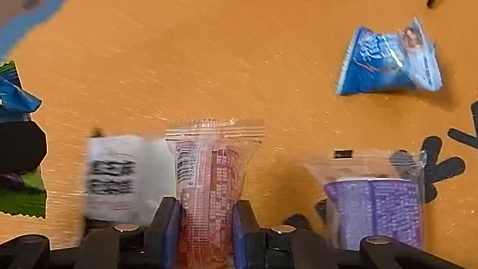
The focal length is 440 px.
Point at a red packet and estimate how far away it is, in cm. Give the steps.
Position in the image: (212, 186)
Opposite edges: (212, 120), (226, 268)
Size in the image = √((226 - 212)² + (268 - 120)²) = 149 px
True size ≈ 5.0 cm
Depth = focal length × true size / size in the image = 440 × 5.0 / 149 = 14.8 cm
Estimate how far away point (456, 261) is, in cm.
18.8
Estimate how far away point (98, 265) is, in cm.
8.0
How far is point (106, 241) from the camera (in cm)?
9.3
